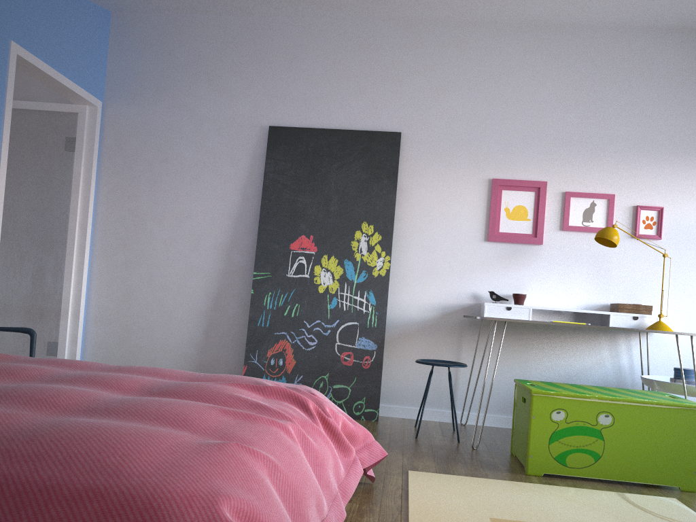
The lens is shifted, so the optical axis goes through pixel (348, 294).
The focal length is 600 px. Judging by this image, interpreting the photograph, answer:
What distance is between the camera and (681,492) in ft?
9.32

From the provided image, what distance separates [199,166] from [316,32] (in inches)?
50.9

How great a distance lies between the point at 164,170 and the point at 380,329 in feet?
6.55

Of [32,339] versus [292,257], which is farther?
[292,257]

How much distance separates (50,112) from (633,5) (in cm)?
401

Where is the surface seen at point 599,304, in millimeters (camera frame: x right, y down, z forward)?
(1728, 69, 4130)

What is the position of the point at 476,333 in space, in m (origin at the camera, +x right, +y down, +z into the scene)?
(0.90, 0.27, 4.21)

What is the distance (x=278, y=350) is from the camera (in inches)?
163

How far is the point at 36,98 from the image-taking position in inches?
180

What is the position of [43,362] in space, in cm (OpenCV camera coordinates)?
(-111, 25, 218)

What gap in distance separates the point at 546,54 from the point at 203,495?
411cm

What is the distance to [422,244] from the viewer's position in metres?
4.26

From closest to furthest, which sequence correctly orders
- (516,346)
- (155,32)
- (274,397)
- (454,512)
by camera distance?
1. (274,397)
2. (454,512)
3. (516,346)
4. (155,32)

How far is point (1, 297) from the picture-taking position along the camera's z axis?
4.40m

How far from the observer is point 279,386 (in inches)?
85.5

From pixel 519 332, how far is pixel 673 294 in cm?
105

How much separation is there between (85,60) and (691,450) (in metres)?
4.44

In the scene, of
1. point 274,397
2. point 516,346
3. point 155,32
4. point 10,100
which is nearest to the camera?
point 274,397

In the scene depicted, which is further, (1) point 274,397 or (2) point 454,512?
(2) point 454,512

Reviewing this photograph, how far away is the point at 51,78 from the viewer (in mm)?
3890

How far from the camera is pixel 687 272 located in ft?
13.4

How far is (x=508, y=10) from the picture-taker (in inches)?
154

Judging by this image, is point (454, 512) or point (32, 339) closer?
point (454, 512)
